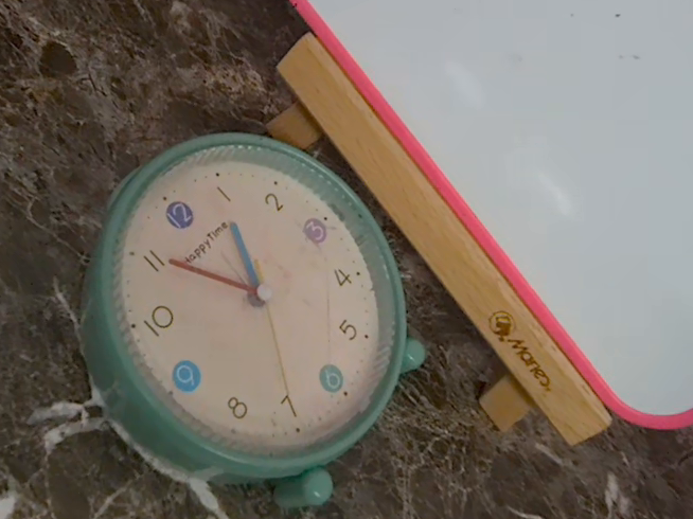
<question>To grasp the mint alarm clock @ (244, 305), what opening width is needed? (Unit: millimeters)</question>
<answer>120 millimeters</answer>
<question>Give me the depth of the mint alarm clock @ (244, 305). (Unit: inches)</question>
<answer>10.4 inches</answer>
